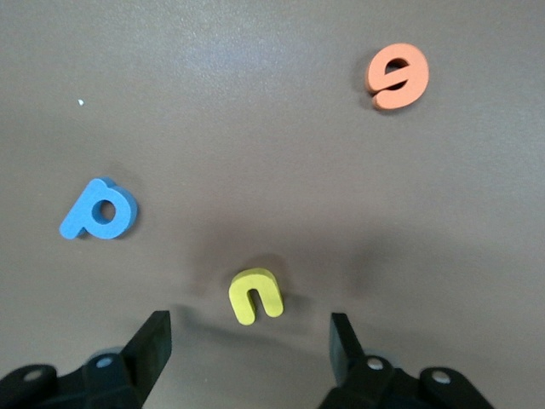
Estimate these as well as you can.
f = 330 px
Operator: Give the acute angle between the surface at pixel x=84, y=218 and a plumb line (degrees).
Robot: about 87 degrees
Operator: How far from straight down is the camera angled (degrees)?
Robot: about 10 degrees
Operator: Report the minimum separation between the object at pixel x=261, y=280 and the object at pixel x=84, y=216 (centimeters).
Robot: about 5.2 cm
